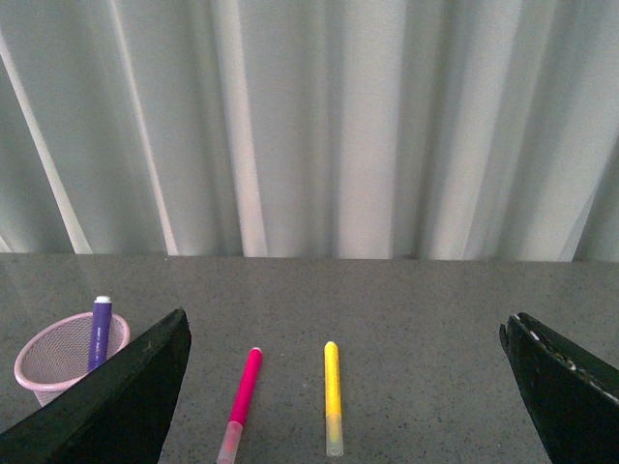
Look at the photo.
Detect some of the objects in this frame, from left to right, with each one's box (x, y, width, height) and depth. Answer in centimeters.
1. gray curtain: [0, 0, 619, 261], 55.4 cm
2. purple marker: [88, 296, 24, 76], 35.7 cm
3. pink marker: [217, 347, 45, 117], 37.8 cm
4. yellow marker: [324, 341, 19, 115], 36.6 cm

